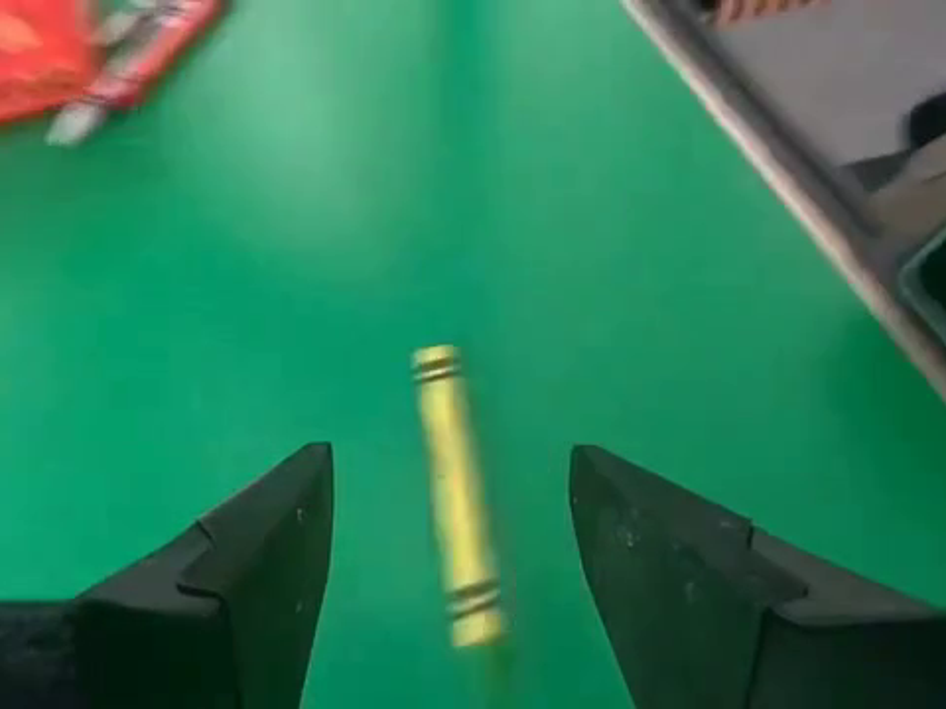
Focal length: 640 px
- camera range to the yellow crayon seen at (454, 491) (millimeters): 158
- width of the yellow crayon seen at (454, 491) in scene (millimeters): 13
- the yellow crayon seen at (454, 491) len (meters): 0.08
